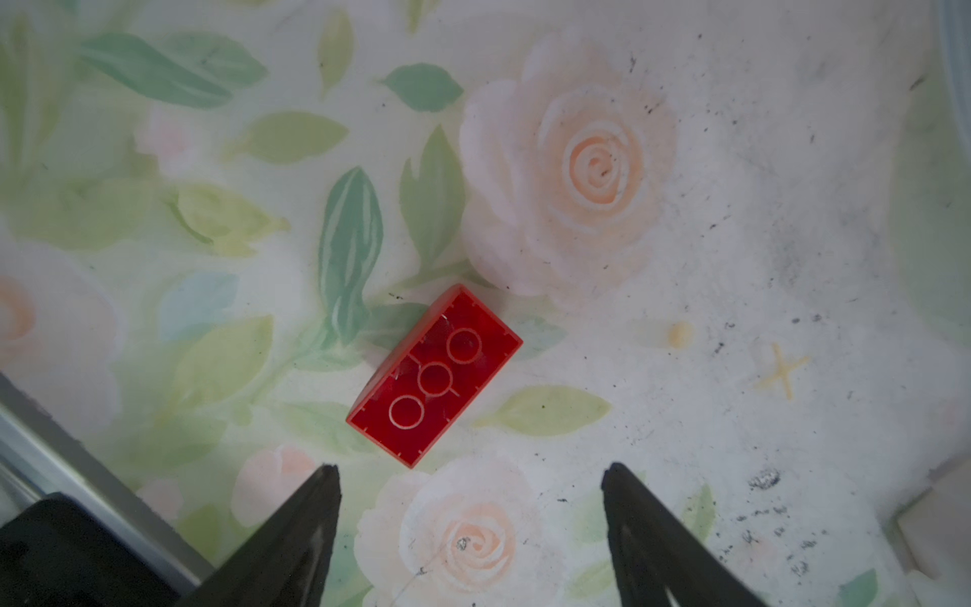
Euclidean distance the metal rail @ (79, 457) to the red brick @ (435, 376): 149 mm
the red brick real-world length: 63 mm
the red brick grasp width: 34 mm
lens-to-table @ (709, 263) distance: 153 mm
